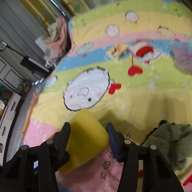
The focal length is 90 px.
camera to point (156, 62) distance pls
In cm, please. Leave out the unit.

18.9

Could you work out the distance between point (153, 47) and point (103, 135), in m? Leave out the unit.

0.295

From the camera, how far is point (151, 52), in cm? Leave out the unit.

21.3

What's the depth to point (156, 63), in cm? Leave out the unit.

18.6

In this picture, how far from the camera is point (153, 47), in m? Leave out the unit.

0.221

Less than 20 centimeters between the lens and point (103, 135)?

Yes.

